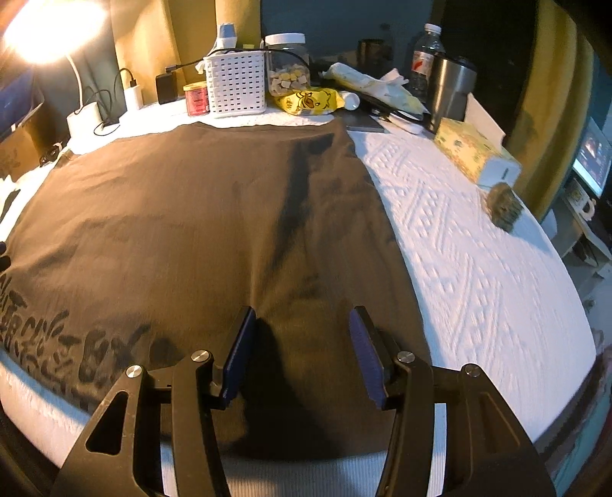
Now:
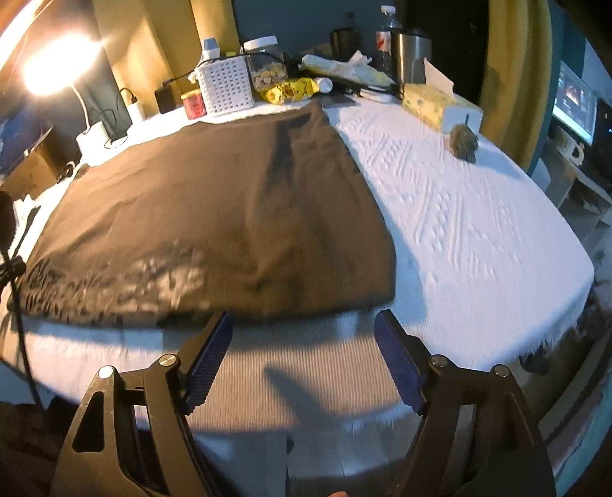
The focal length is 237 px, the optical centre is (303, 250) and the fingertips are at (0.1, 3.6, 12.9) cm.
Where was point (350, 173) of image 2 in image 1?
[384, 237]
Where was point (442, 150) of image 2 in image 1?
[480, 211]
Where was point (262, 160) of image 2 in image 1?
[273, 192]
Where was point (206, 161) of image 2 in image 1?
[204, 178]
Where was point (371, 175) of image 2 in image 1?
[408, 245]
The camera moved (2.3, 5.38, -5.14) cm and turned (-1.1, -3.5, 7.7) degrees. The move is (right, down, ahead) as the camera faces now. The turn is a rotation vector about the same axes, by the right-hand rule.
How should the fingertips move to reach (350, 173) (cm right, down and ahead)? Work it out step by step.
Same point in image 1: (384, 237)
Lens distortion: small
With the camera's turn undone = (384, 237) rotated by (1.1, 3.5, -7.7) degrees = (398, 220)
Parallax in x = 398 − 350 = 48 px
Pixels from centre = 398 − 303 = 95 px
Depth = (focal length × move right − pixels from centre × move ahead) ÷ parallax = (237 × 2.3 − 95 × (-5.14)) ÷ 48 = (545.1 − (-488.3)) ÷ 48 = 1033.4 ÷ 48 = 21.5 cm
Right of the camera ≈ 4.6 cm
Down from the camera ≈ -7.3 cm
Offset = (right, down, depth) − fingertips = (4.6, -7.3, 21.5) − (0.1, 3.6, 12.9) = (4.5, -10.9, 8.6) cm
Would the fingertips close on that exact spot? no
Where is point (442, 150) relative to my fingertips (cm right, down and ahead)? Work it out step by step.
Same point in image 1: (480, 211)
Lens distortion: too large to triangulate
Depth by eye ≈ 24.4 cm
Right of the camera ≈ 17.8 cm
Down from the camera ≈ -12.7 cm
Offset = (right, down, depth) − fingertips = (17.8, -12.7, 24.4) − (0.1, 3.6, 12.9) = (17.7, -16.3, 11.5) cm
Would the fingertips close on that exact spot? no
